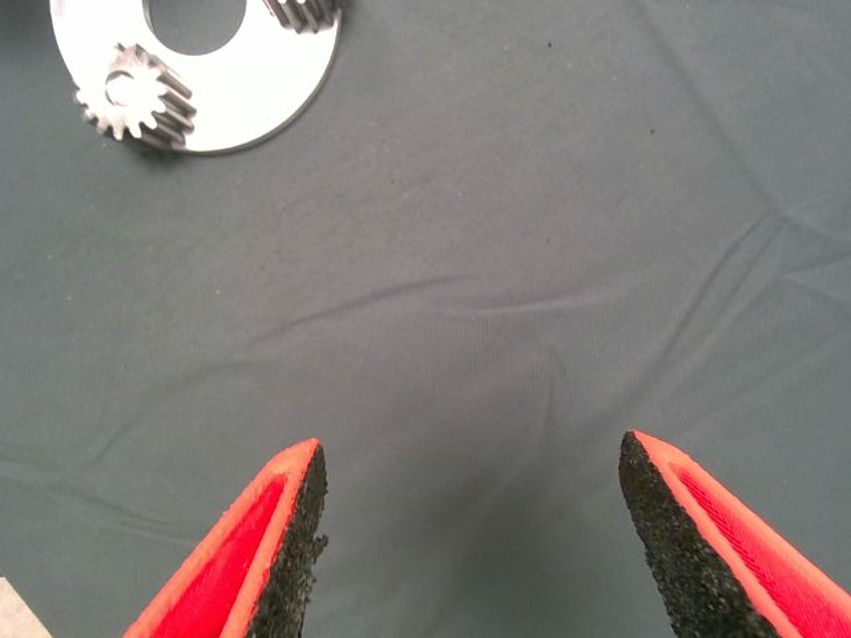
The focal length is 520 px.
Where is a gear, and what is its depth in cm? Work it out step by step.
Pixel: (140, 100)
Opposite edges: (114, 136), (171, 71)
Apparent size = √((171 - 114)² + (136 - 71)²) = 86 px
Physical size ≈ 3.8 cm
Distance from the camera = focal length · physical size / apparent size = 520 · 3.8 / 86 = 23.0 cm
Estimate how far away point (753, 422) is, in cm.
26.1
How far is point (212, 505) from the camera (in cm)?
26.8
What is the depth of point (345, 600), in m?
0.273
